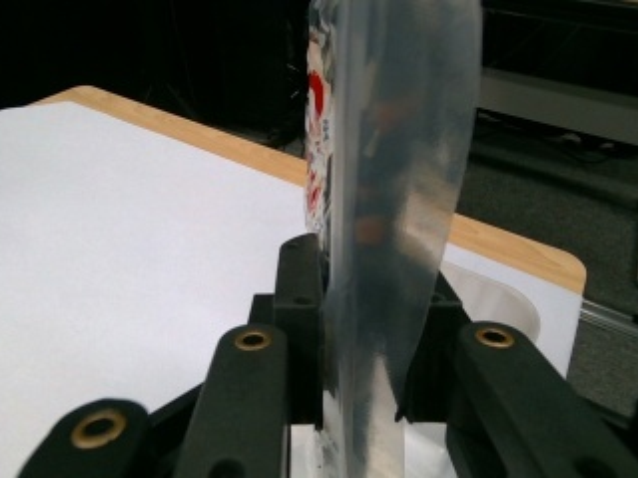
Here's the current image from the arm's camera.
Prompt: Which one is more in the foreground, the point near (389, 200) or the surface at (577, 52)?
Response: the point near (389, 200)

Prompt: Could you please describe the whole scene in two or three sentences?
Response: A black gripper with brass-coloured rings is holding up an upright item that looks translucent, with red, white and black printing along one side. Behind it is a white tabletop with a wood-coloured edge, and a pale, rounded object is partly hidden on the right. The background is dark, with a grey floor visible on the right.

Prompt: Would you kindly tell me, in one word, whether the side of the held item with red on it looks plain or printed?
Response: Printed

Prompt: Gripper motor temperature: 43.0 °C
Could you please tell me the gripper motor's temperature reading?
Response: It is 43.0 °C.

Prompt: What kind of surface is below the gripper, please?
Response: It is a white tabletop with a light wood-coloured edge.

